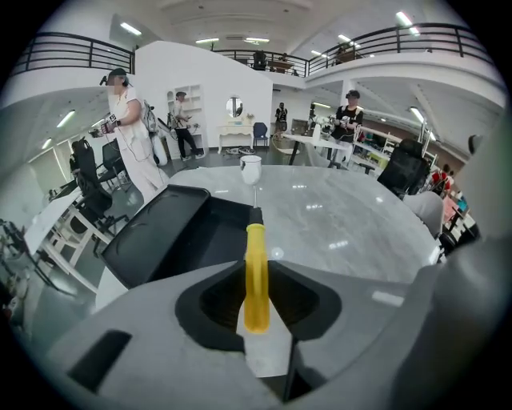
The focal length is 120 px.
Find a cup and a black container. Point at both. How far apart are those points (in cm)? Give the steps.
Cup: at (250, 169), depth ≈ 40.6 cm
Black container: at (172, 233), depth ≈ 20.0 cm
Offset across the image ≈ 22.1 cm
Depth offset = 40.6 - 20.0 = 20.6 cm
Total distance = sqrt(offset across the image^2 + depth offset^2) = sqrt(22.1^2 + 20.6^2) = 30.2 cm
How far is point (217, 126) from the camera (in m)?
2.774
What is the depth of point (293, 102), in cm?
473.4
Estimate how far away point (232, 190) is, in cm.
42.7
